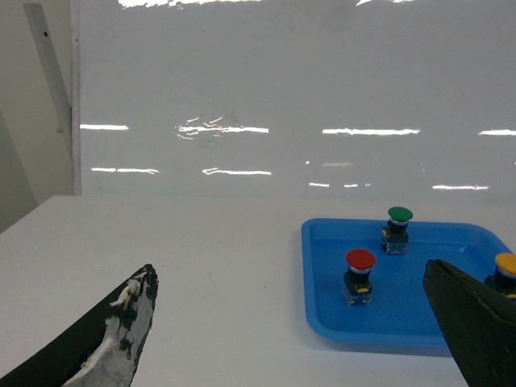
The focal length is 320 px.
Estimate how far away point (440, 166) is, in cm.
71.5
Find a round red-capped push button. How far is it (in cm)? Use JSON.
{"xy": [360, 260], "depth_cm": 42.5}
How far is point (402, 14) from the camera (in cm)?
67.1
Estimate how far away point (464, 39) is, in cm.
67.3
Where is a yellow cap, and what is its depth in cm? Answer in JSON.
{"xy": [504, 260], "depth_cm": 42.2}
